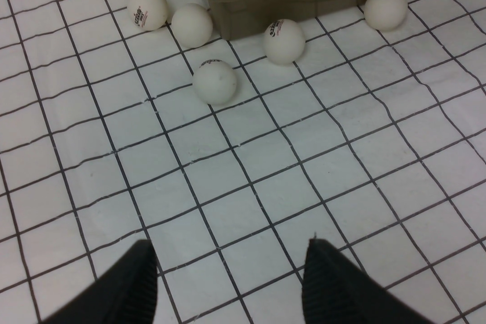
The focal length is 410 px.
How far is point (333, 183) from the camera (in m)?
0.35
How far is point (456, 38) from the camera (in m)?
0.41
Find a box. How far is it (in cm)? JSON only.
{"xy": [244, 15], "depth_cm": 37.2}
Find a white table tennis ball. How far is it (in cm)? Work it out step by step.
Pixel: (284, 38)
Edge pixels: (284, 19), (284, 64)
Span in the image = 64 − 19 = 45 px
Actual span ≈ 4.0 cm
Distance from the camera = focal length × actual span ÷ span in the image = 410 × 4.0 ÷ 45 = 36.4 cm
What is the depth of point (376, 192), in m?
0.34
